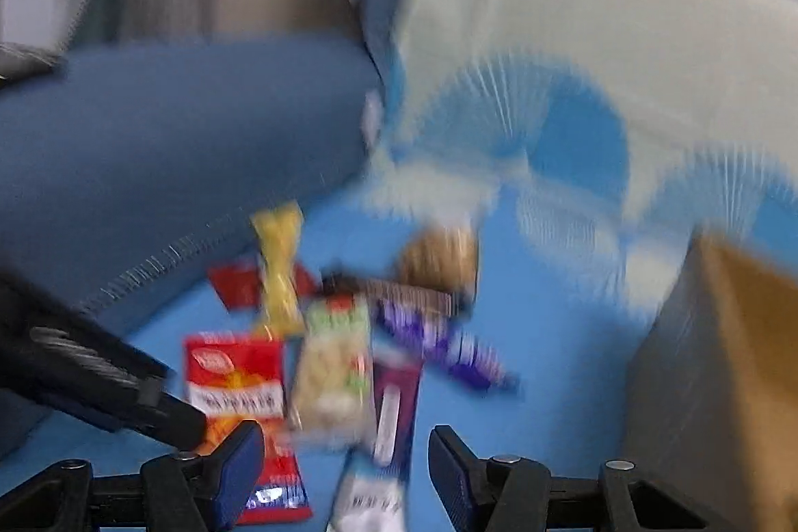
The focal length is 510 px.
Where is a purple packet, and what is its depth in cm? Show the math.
Position in the image: (434, 338)
Endpoints: (379, 305), (516, 388)
Size in pixels = √((516 - 379)² + (388 - 305)²) = 160 px
Physical size ≈ 11.3 cm
Depth = focal length · physical size / size in pixels = 510 · 11.3 / 160 = 36.0 cm
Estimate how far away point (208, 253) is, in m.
0.396
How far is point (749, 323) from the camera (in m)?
0.311
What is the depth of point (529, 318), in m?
0.421
